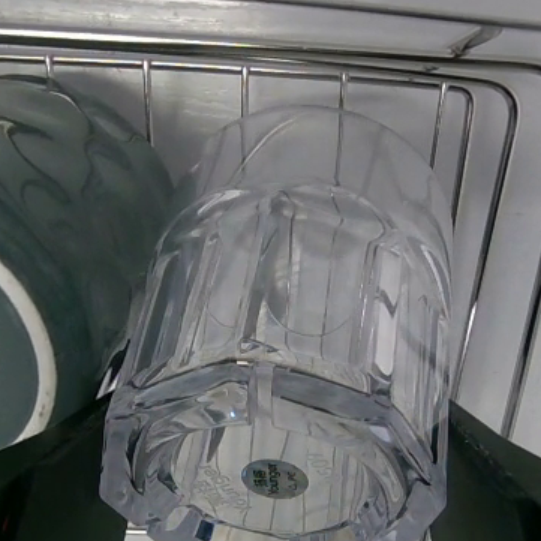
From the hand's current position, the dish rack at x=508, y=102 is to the right.
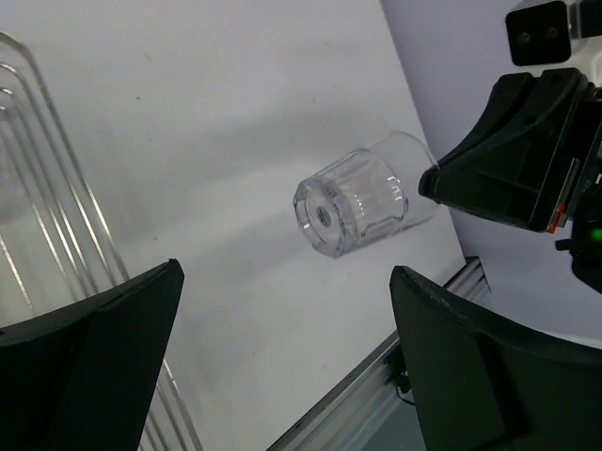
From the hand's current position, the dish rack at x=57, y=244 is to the left.
